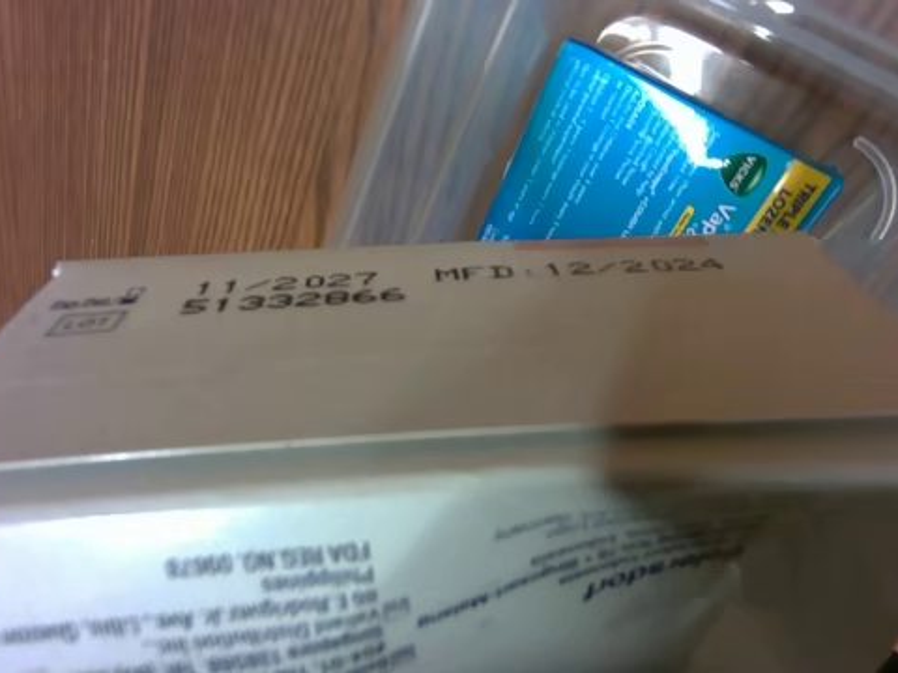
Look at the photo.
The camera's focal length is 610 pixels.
How far laterally do the gripper fingers have to travel to be aligned with the container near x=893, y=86? Round it. Write numbers in words. -> Right: eleven centimetres
For the fingertips to meet the box near x=470, y=457, what sideways, vertical and forward/back shift is required? Round it. Write numbers in words. -> Left: zero centimetres, then up: four centimetres, then back: three centimetres
What is the forward (approach-axis) distance from the jaw tips to the container? Round it. Write numbers in words. -> Eleven centimetres
